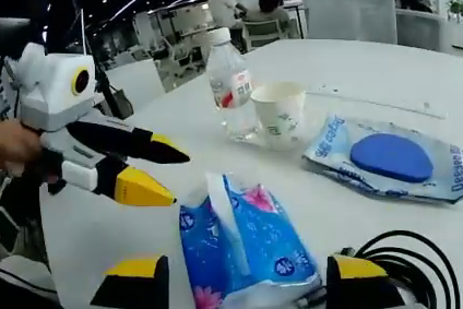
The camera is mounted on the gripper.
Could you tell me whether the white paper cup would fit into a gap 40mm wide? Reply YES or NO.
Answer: NO
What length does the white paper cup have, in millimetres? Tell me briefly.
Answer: 101mm or so.
